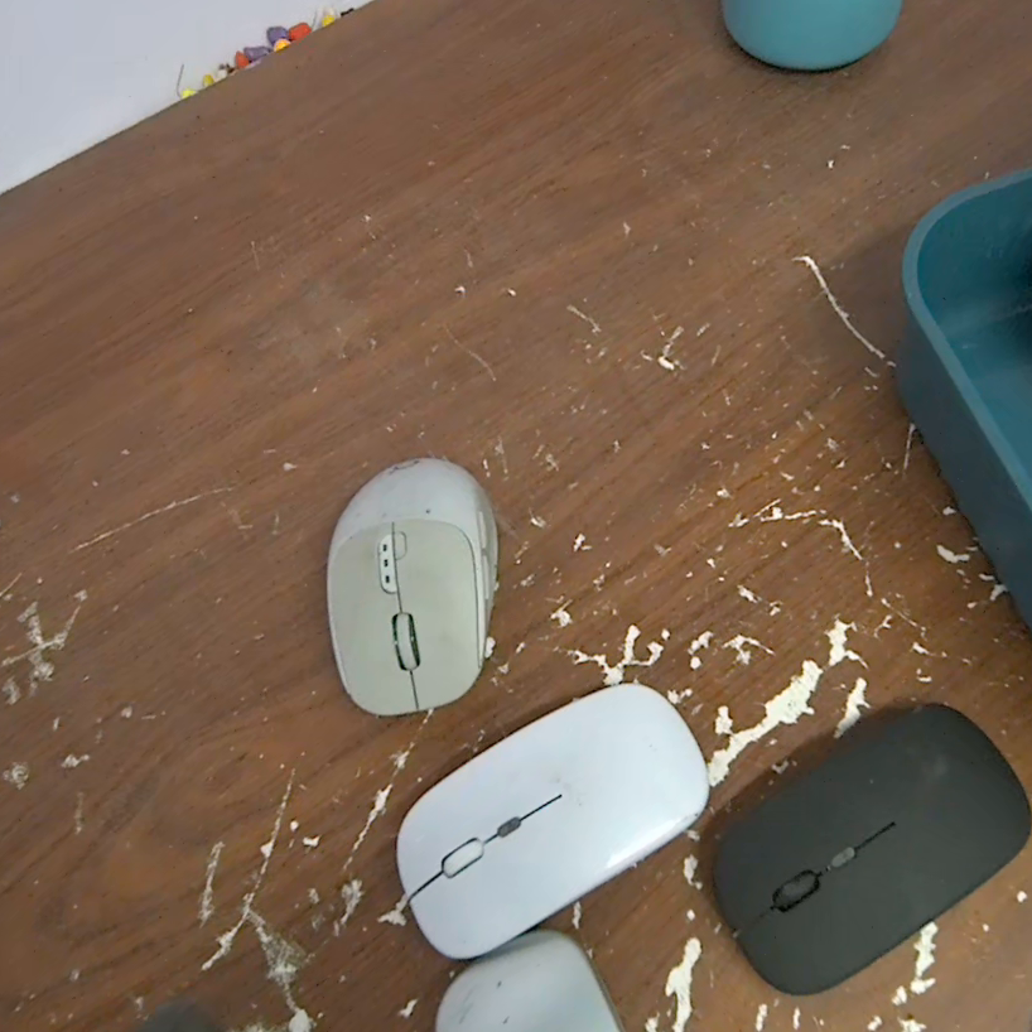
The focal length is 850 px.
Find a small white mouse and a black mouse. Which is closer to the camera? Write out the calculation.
Small white mouse: at (418, 525), depth ≈ 32.0 cm
Black mouse: at (890, 830), depth ≈ 27.7 cm
Depths: 27.7 < 32.0
Closer: black mouse
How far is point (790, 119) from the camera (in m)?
0.457
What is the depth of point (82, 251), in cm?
45.3
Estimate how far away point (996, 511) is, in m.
0.311
